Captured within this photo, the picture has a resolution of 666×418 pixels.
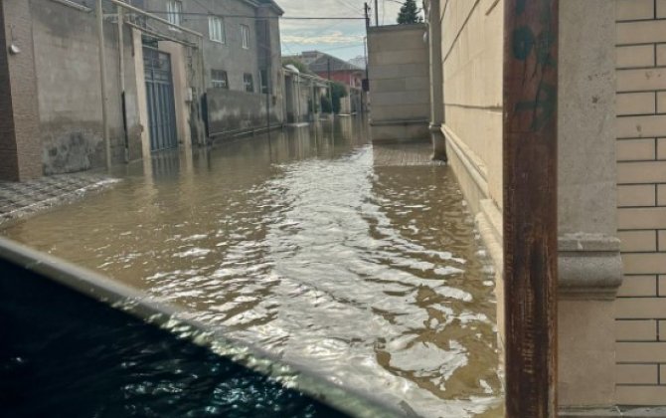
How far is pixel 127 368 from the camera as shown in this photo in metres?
3.59

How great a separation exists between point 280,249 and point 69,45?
9.87m

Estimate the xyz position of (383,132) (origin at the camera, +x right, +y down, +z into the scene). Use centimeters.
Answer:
(149, -226, 1950)

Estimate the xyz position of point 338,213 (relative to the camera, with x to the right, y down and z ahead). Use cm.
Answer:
(7, 5, 805)

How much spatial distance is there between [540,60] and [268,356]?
227 centimetres

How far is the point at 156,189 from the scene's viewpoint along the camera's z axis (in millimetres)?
11258

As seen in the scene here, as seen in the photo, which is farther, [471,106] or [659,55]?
[471,106]

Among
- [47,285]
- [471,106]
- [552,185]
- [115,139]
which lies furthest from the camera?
[115,139]

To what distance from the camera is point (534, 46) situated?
214cm

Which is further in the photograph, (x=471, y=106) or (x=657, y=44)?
(x=471, y=106)

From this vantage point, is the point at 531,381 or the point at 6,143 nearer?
the point at 531,381

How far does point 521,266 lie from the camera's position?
222cm

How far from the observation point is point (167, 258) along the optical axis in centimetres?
610

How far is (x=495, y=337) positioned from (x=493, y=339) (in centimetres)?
3

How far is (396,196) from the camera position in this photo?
9.19 metres

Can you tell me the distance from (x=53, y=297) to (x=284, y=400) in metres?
2.67

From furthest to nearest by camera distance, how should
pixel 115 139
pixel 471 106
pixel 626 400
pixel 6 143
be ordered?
pixel 115 139, pixel 6 143, pixel 471 106, pixel 626 400

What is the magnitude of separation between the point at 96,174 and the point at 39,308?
9.44 meters

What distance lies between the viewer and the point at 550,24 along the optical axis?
2125mm

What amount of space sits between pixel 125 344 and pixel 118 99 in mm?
13788

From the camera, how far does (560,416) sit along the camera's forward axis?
2.64 metres

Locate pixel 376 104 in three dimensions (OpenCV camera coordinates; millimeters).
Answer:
(1262, -3060, 19156)

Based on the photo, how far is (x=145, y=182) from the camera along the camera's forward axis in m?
12.4
